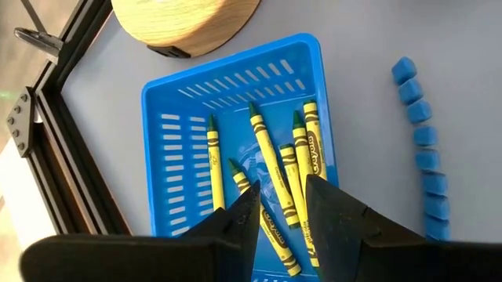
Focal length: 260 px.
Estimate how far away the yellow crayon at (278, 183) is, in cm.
17.9
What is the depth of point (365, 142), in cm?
15.7
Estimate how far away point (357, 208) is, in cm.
7.4
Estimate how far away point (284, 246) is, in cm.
17.3
